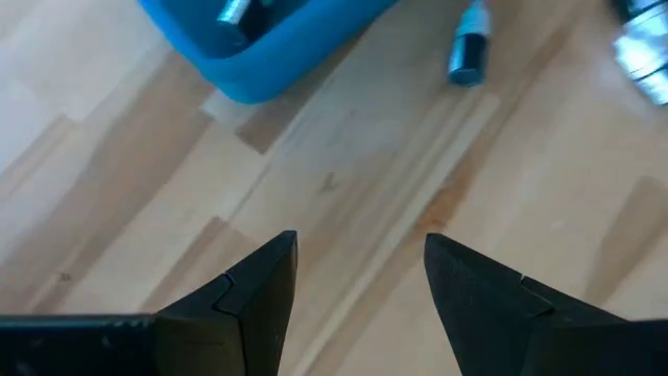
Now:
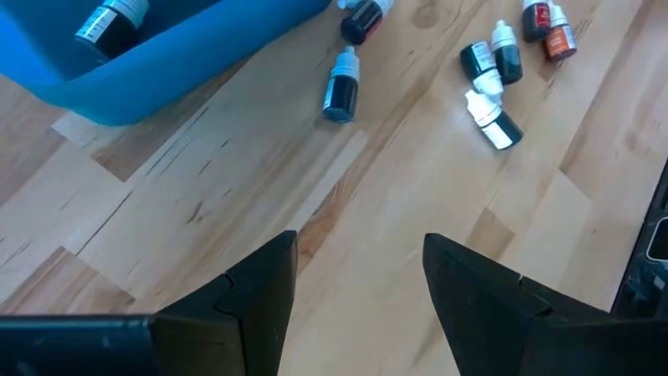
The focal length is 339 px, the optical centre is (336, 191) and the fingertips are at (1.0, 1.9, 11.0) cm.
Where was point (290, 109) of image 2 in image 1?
[415, 75]
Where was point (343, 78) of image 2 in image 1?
[473, 36]
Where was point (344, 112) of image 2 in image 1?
[475, 73]
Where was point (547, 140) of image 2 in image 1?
out of view
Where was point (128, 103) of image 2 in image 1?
[263, 82]
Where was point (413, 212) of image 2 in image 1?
[553, 180]
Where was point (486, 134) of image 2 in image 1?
[644, 87]
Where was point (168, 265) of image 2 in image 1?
[306, 233]
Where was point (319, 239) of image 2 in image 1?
[451, 208]
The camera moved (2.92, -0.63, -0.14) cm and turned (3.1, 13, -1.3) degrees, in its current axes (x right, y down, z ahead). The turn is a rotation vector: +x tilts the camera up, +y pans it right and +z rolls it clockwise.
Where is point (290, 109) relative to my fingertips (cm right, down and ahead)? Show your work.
In image 1: (415, 75)
Lens distortion: small
Corrected for the turn = (415, 75) rotated by (-3.1, -13, 1.3) degrees = (338, 99)
Shift in x = 338 - 290 = 48 px
Pixels from centre = 338 - 336 = 2 px
Depth = (focal length · move right - pixels from centre · move ahead) / shift = (339 · 2.92 - 2 · (-0.14)) / 48 = (989.88 - (-0.28)) / 48 = 990.16 / 48 = 20.6 cm
Right of the camera = (x - centre x) · depth / focal length = (290 - 336) · 20.6 / 339 = -2.8 cm
Down from the camera = (y - centre y) · depth / focal length = (109 - 191) · 20.6 / 339 = -5.0 cm
From the fingertips = (right, down, depth) - fingertips = (-2.8, -5.0, 20.6) - (1.0, 1.9, 11.0) = (-3.8, -6.9, 9.6) cm
Would the fingertips close on that exact spot? no
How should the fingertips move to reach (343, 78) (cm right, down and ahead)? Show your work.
In image 1: (473, 36)
Lens distortion: small
Corrected for the turn = (473, 36) rotated by (-3.1, -13, 1.3) degrees = (391, 68)
Shift in x = 391 - 343 = 48 px
Pixels from centre = 391 - 336 = 55 px
Depth = (focal length · move right - pixels from centre · move ahead) / shift = (339 · 2.92 - 55 · (-0.14)) / 48 = (989.88 - (-7.7)) / 48 = 997.58 / 48 = 20.8 cm
Right of the camera = (x - centre x) · depth / focal length = (343 - 336) · 20.8 / 339 = 0.4 cm
Down from the camera = (y - centre y) · depth / focal length = (78 - 191) · 20.8 / 339 = -6.9 cm
From the fingertips = (right, down, depth) - fingertips = (0.4, -6.9, 20.8) - (1.0, 1.9, 11.0) = (-0.6, -8.8, 9.8) cm
Would the fingertips close on that exact spot? no
